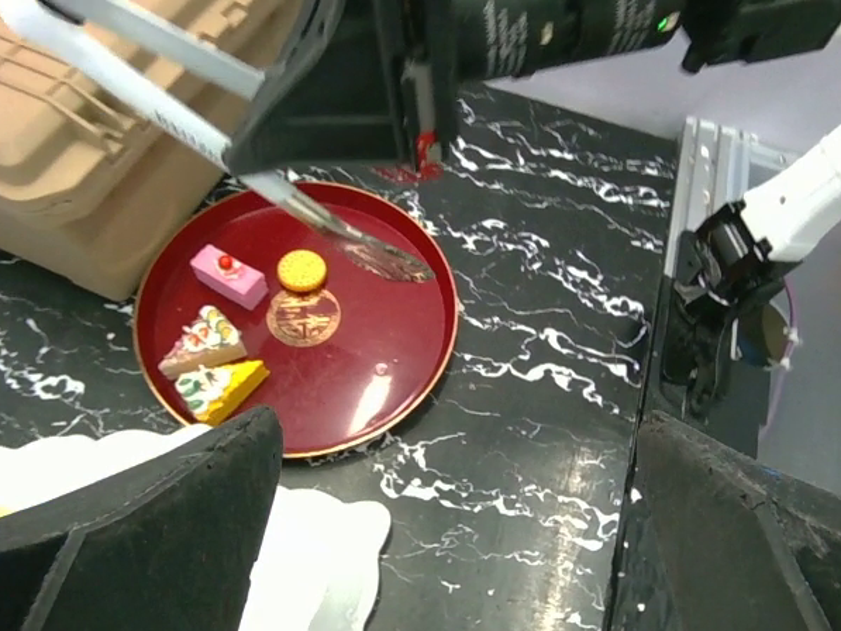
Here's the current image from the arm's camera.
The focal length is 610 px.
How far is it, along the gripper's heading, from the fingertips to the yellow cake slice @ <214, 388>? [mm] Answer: 222
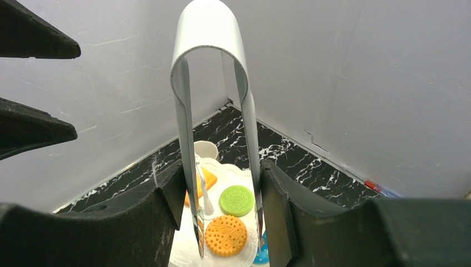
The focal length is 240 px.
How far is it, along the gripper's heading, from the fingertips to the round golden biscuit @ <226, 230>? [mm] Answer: 12
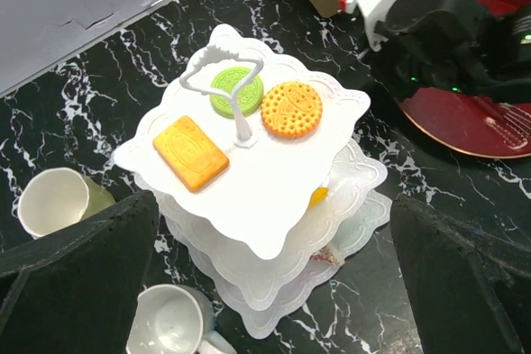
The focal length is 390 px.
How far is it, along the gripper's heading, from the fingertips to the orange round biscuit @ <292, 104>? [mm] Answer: 138
